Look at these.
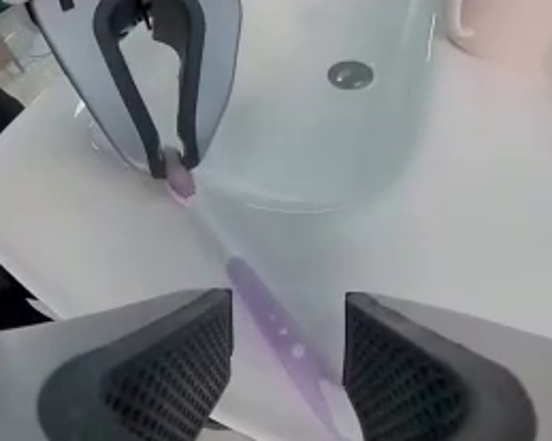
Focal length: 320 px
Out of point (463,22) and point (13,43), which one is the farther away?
point (13,43)

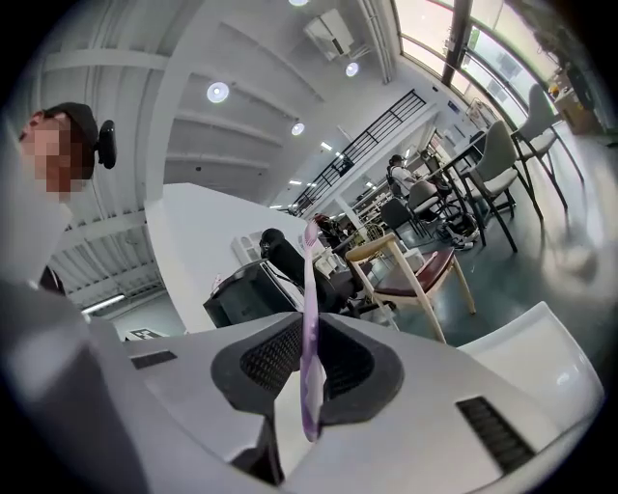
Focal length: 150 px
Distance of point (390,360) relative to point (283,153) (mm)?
about 7326 millimeters

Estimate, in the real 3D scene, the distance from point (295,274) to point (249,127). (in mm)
about 5907 millimeters

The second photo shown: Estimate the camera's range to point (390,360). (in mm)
about 53 millimeters

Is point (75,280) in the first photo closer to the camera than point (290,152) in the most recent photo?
yes

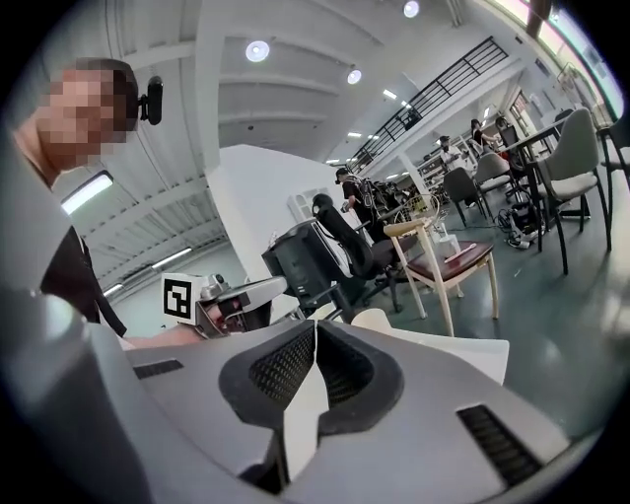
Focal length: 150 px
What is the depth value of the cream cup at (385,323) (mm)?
about 287 millimeters

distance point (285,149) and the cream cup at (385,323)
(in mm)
about 7422 millimeters

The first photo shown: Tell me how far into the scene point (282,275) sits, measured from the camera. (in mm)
about 143 millimeters

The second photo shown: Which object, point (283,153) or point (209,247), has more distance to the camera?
point (283,153)

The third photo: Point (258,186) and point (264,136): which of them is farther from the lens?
point (264,136)

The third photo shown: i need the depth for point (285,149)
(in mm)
about 5799 millimeters

